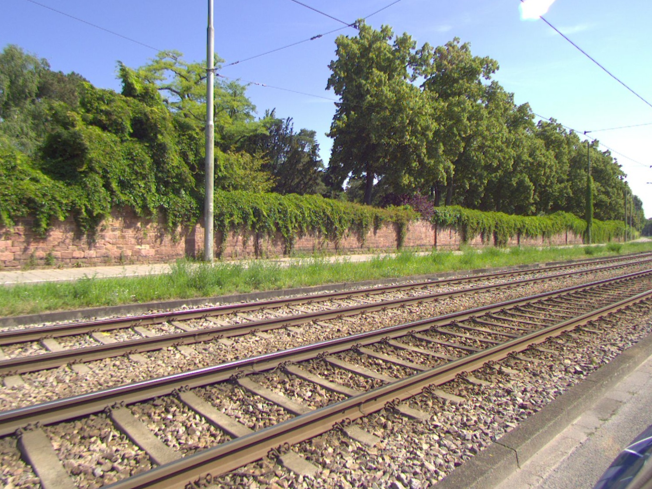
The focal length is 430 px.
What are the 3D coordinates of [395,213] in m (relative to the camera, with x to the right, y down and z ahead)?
(3.85, -1.70, 24.83)

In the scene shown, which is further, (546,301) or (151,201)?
(151,201)

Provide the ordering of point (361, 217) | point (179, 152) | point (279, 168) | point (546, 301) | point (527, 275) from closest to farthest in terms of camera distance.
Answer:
point (546, 301) → point (179, 152) → point (527, 275) → point (361, 217) → point (279, 168)

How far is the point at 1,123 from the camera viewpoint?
85.7 feet

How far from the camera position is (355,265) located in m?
13.5

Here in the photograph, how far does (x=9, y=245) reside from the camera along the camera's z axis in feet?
37.0

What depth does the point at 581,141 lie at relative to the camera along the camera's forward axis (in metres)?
65.7

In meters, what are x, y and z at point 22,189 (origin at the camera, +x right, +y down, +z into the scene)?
(-8.30, -1.43, 11.19)

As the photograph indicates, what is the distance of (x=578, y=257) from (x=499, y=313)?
1875 cm

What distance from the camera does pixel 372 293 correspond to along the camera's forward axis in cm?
1076

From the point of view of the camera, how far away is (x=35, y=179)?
11.7 metres

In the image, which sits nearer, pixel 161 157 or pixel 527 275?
pixel 161 157

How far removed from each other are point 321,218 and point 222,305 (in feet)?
41.6

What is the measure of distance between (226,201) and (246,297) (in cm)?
772

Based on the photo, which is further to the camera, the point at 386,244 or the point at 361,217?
the point at 386,244

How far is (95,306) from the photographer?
707 centimetres

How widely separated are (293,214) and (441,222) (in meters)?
13.5

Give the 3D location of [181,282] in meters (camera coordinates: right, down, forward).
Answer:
(-2.97, 0.76, 8.71)

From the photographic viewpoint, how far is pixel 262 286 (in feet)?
32.2

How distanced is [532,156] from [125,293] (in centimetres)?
4519

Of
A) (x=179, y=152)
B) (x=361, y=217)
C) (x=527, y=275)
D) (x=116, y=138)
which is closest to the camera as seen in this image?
(x=116, y=138)

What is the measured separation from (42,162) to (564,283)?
52.3 ft

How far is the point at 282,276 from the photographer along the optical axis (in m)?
10.8
